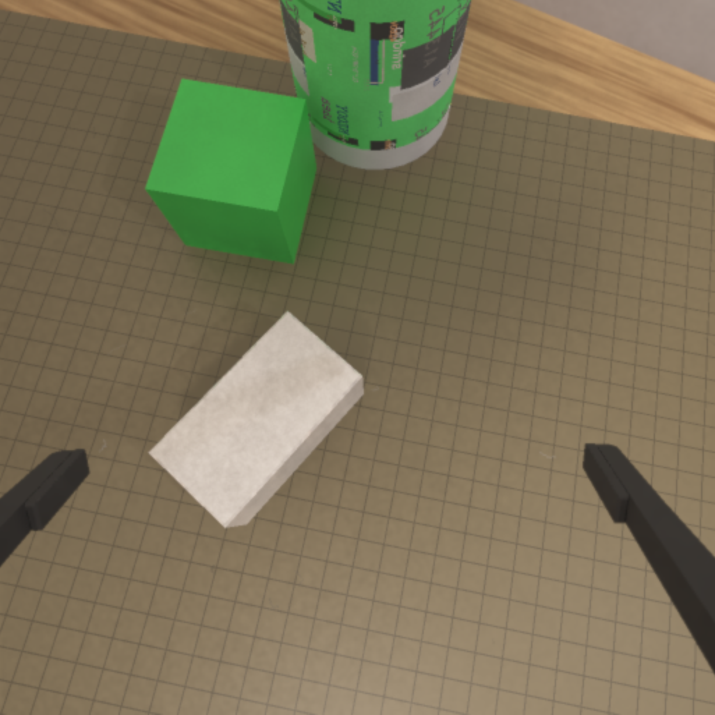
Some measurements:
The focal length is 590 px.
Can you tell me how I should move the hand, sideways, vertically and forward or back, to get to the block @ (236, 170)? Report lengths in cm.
4.3 centimeters left, 4.5 centimeters up, 11.6 centimeters forward
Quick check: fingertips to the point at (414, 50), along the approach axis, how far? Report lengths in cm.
11.7 centimeters
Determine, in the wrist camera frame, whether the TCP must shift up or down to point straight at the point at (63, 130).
up
